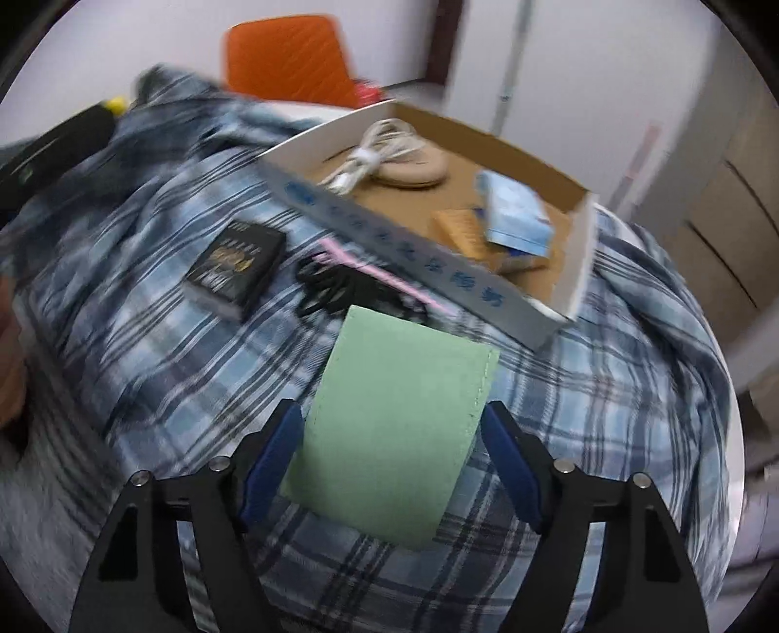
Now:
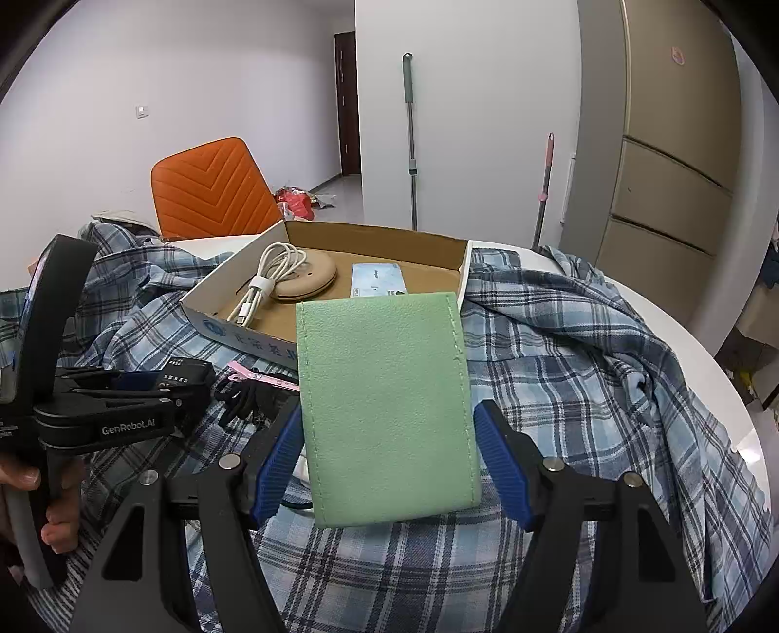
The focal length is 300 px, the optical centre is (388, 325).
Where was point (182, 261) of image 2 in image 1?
[261, 117]
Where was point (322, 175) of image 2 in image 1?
[398, 76]
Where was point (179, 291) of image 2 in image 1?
[253, 148]
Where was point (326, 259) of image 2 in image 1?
[439, 154]
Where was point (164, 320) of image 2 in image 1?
[225, 178]
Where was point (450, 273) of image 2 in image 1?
[561, 214]
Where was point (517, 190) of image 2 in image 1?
[602, 156]
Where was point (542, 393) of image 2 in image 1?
[627, 373]
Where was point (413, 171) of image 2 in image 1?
[504, 97]
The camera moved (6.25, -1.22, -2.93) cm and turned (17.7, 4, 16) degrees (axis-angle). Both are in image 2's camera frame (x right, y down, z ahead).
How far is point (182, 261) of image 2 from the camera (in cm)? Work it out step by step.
Match in image 1: (261, 117)
Lens distortion: too large to triangulate
Depth ≈ 30.6 cm
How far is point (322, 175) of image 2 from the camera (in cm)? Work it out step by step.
Match in image 1: (398, 76)
Lens distortion: too large to triangulate
Depth ≈ 330.1 cm
